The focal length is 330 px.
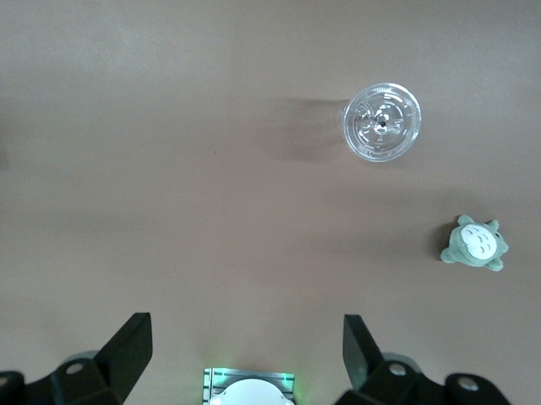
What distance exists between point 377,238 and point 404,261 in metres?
0.075

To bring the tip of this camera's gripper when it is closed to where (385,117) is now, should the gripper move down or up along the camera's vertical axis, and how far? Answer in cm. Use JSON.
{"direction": "up", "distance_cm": 17.0}

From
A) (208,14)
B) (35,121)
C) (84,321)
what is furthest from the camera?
(84,321)

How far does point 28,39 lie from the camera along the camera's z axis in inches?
20.13

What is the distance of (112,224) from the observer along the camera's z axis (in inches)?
23.83

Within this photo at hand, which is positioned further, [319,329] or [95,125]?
[319,329]

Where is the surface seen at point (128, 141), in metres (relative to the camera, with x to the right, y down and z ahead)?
(-0.248, -0.108, 0.560)

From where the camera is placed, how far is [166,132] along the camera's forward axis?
55.6 centimetres

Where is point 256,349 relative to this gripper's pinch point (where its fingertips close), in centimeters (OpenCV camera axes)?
(-2.3, 25.1, 52.9)

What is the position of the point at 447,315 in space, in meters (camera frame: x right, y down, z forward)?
(0.361, 0.232, 0.670)

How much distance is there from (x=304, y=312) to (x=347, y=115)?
41.7 cm

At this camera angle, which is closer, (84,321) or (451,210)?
(451,210)

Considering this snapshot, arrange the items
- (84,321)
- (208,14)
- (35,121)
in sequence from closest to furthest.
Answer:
1. (208,14)
2. (35,121)
3. (84,321)

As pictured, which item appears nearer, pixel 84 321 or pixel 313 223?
pixel 313 223

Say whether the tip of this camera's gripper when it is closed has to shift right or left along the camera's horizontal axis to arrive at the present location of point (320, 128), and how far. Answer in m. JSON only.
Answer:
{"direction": "right", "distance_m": 0.093}

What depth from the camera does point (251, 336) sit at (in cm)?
68.2

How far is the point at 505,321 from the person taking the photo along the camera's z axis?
675mm

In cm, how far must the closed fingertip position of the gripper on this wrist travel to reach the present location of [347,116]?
32.9

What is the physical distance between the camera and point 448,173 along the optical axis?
0.582m

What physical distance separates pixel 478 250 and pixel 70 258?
2.447 ft

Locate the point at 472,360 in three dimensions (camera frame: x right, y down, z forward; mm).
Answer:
(435, 342, 704)

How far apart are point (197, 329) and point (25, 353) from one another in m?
0.375

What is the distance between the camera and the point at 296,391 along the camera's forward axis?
2.385 feet

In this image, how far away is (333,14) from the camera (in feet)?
1.658

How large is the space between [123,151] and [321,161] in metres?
0.344

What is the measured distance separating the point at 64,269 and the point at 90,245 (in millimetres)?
77

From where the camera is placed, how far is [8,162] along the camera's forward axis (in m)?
0.569
